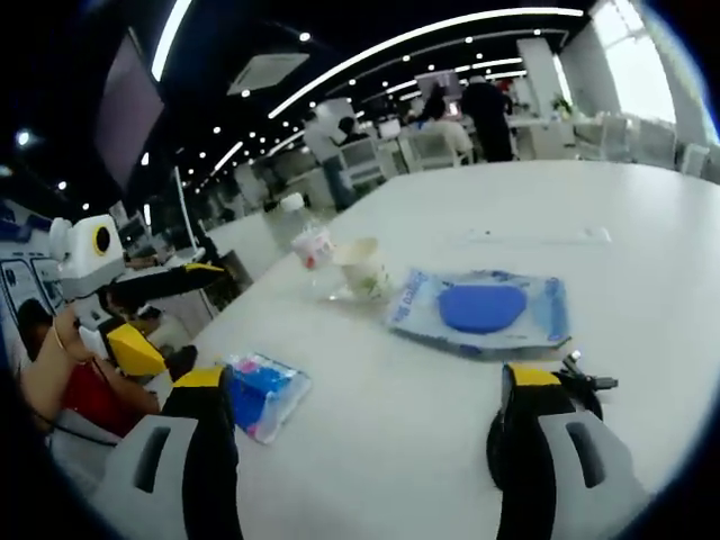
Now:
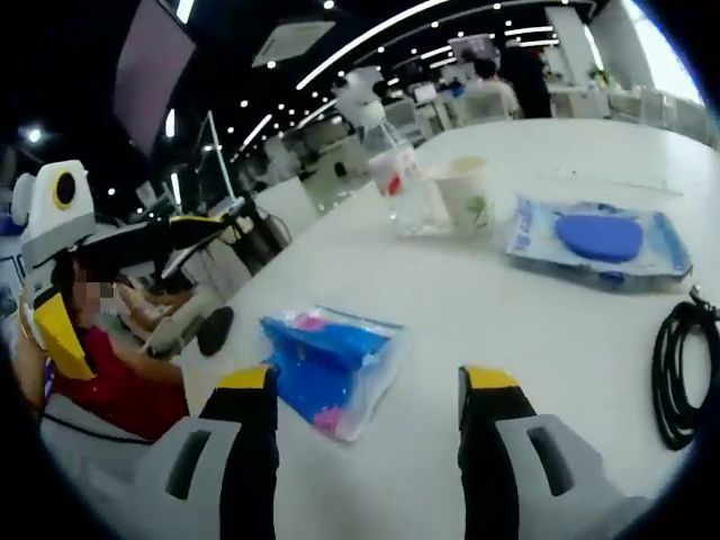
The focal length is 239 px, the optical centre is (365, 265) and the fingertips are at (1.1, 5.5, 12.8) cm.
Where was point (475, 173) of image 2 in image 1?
[366, 259]
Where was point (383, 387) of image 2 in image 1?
[286, 413]
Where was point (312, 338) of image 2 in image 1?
[249, 378]
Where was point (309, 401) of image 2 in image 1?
[243, 416]
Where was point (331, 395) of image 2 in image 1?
[254, 414]
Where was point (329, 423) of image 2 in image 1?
[252, 430]
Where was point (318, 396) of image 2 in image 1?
[247, 414]
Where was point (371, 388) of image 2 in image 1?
[279, 413]
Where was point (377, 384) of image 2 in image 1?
[282, 411]
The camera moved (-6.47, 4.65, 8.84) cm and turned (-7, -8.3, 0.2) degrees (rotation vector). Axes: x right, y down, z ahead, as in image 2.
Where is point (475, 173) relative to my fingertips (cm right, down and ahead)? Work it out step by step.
Match in image 1: (366, 259)
Lens distortion: too large to triangulate
Estimated depth ~ 20.2 cm
Right of the camera ~ 10.7 cm
Down from the camera ~ -8.9 cm
From the fingertips = (right, down, depth) - fingertips = (10.7, -8.9, 20.2) - (1.1, 5.5, 12.8) = (9.6, -14.4, 7.4) cm
Would the fingertips close on that exact spot? no
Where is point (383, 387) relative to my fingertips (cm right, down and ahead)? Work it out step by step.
Match in image 1: (286, 413)
Lens distortion: too large to triangulate
Estimated depth ~ 15.5 cm
Right of the camera ~ 1.3 cm
Down from the camera ~ 8.7 cm
From the fingertips = (right, down, depth) - fingertips = (1.3, 8.7, 15.5) - (1.1, 5.5, 12.8) = (0.2, 3.2, 2.7) cm
Would the fingertips close on that exact spot? no
